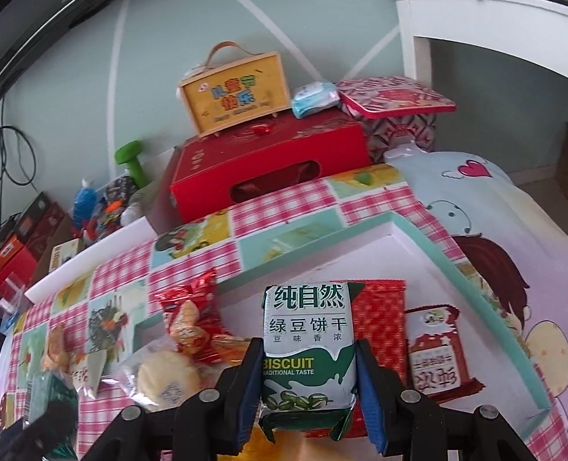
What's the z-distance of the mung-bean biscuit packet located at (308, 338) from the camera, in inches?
4.0
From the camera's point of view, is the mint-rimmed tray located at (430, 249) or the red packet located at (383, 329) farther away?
mint-rimmed tray
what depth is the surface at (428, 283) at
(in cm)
21.0
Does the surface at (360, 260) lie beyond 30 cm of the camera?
nope
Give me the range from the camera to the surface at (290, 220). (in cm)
30.5
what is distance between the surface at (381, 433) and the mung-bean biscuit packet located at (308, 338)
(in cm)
5.1
